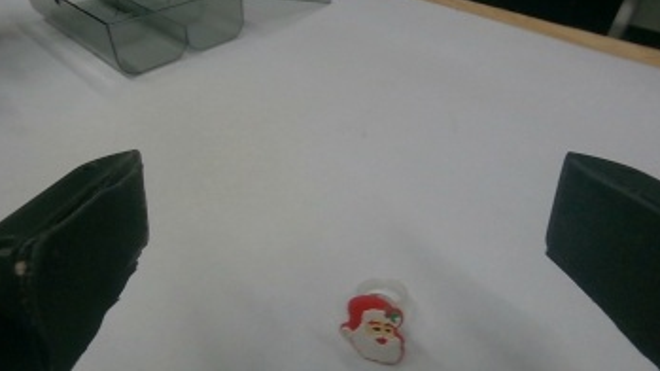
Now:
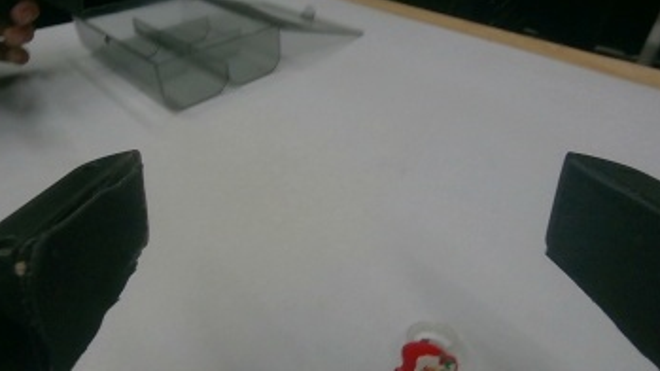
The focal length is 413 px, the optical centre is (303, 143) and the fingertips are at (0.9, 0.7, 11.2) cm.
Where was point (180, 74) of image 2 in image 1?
[137, 40]
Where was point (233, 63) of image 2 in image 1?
[193, 28]
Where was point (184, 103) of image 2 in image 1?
[141, 68]
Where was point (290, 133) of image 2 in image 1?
[251, 98]
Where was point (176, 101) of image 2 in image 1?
[133, 66]
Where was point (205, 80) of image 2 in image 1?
[163, 45]
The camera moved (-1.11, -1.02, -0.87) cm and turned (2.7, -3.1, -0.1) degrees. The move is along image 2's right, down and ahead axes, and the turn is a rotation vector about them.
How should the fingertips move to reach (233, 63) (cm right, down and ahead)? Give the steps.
Match in image 1: (193, 28)
Lens distortion: small
Corrected for the turn = (193, 28) rotated by (-2.7, 3.1, 0.1) degrees = (218, 50)
Parallax in x = 218 − 233 = -15 px
Pixels from centre = 218 − 303 = -85 px
Depth = (focal length × move right − pixels from centre × move ahead) ÷ parallax = (413 × (-1.11) − (-85) × (-0.87)) ÷ (-15) = (-458.43 − 73.95) ÷ (-15) = -532.38 ÷ (-15) = 35.5 cm
Right of the camera = (x − centre x) × depth ÷ focal length = (233 − 303) × 35.5 ÷ 413 = -6.0 cm
Down from the camera = (y − centre y) × depth ÷ focal length = (63 − 143) × 35.5 ÷ 413 = -6.9 cm
From the fingertips = (right, down, depth) − fingertips = (-6.0, -6.9, 35.5) − (0.9, 0.7, 11.2) = (-6.9, -7.6, 24.3) cm
If I closed now, would that point be between the fingertips? no
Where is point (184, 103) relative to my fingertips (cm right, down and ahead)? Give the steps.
Match in image 1: (141, 68)
Lens distortion: small
Corrected for the turn = (141, 68) rotated by (-2.7, 3.1, 0.1) degrees = (167, 89)
Parallax in x = 167 − 184 = -17 px
Pixels from centre = 167 − 303 = -136 px
Depth = (focal length × move right − pixels from centre × move ahead) ÷ parallax = (413 × (-1.11) − (-136) × (-0.87)) ÷ (-17) = (-458.43 − 118.32) ÷ (-17) = -576.75 ÷ (-17) = 33.9 cm
Right of the camera = (x − centre x) × depth ÷ focal length = (184 − 303) × 33.9 ÷ 413 = -9.8 cm
Down from the camera = (y − centre y) × depth ÷ focal length = (103 − 143) × 33.9 ÷ 413 = -3.3 cm
From the fingertips = (right, down, depth) − fingertips = (-9.8, -3.3, 33.9) − (0.9, 0.7, 11.2) = (-10.7, -4.0, 22.7) cm
If I closed now, would that point be between the fingertips? no
